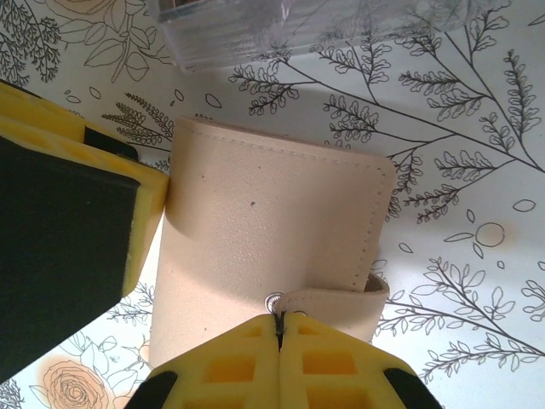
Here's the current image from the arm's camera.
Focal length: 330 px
**Question:** So how far away from us is the spot at pixel [377, 214] in this picture? Report lengths in mm. Leave out the unit.
**Answer:** 94

**Question:** What's the depth to the spot at pixel [182, 295]? Report lengths in mm. Leave out the unit.
**Answer:** 119

**Question:** How far back from the lens is the spot at pixel [341, 48]? Report lengths in mm. Leave out the unit.
**Answer:** 107

**Question:** What distance is the spot at pixel [171, 81] from the camera at? Report lengths in mm. Leave out the unit.
**Answer:** 120

**Question:** For this image, determine the depth of the spot at pixel [398, 271]. Report lengths in mm. Leave out the unit.
**Answer:** 122

